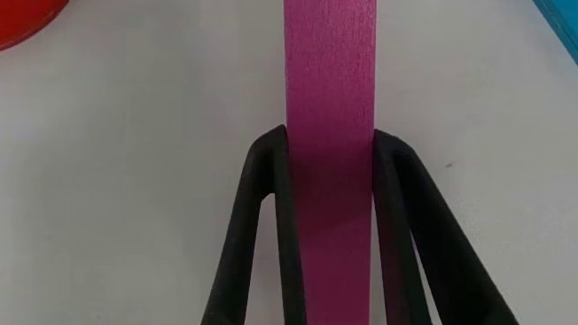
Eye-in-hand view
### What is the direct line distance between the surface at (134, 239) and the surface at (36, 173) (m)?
around 0.029 metres

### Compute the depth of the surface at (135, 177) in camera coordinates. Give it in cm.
around 14.5 centimetres

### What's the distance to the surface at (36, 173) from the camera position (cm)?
around 14.2 centimetres

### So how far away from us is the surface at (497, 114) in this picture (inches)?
around 6.2 inches

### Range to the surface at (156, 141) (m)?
around 0.146 metres

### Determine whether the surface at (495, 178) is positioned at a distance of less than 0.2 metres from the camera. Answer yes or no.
yes

